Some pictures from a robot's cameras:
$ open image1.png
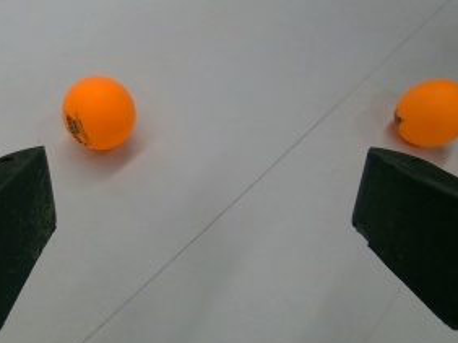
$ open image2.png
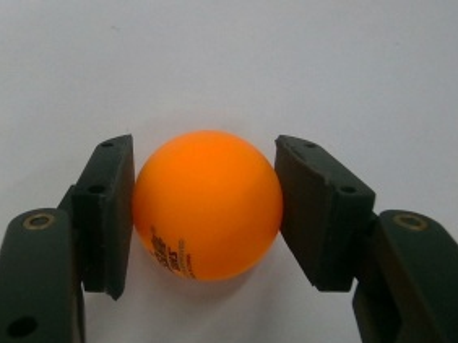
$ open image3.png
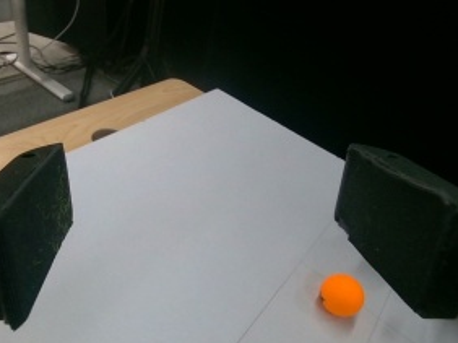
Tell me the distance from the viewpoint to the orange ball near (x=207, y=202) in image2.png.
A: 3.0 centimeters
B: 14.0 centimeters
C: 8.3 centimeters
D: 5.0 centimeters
C

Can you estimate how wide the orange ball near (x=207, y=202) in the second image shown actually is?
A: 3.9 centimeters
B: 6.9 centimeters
A

